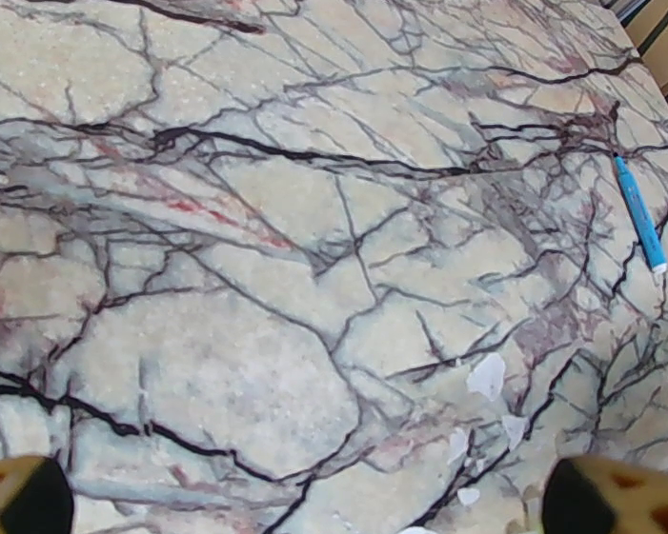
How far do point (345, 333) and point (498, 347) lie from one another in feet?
0.358

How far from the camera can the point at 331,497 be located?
28.4 cm

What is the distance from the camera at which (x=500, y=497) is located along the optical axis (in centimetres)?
33.4

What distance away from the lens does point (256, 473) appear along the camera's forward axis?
27.1 cm

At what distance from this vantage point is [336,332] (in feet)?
1.059

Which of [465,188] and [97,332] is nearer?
[97,332]

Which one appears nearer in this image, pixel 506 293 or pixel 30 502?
pixel 30 502

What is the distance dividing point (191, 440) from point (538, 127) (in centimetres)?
38.7

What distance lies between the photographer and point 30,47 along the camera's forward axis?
0.290 m

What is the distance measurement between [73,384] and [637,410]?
38.7 centimetres

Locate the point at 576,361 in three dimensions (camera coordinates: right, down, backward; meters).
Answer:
(0.167, 0.069, -0.413)

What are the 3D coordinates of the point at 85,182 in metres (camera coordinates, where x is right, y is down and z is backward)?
(-0.116, -0.038, -0.281)

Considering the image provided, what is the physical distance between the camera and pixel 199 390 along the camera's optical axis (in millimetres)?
273

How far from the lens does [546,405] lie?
38.1 cm

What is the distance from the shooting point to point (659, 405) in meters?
0.448

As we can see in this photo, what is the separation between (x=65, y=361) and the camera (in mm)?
246

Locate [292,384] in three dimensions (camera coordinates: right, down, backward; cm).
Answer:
(-2.0, 5.6, -29.9)

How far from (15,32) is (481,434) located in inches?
13.23

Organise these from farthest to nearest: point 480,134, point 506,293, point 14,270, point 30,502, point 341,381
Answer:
point 480,134 > point 506,293 > point 341,381 > point 14,270 > point 30,502

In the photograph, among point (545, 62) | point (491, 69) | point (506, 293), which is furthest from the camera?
point (545, 62)

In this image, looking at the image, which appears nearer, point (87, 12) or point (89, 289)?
point (89, 289)

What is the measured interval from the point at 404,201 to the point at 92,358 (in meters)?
0.211

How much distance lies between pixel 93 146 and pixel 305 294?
5.05 inches
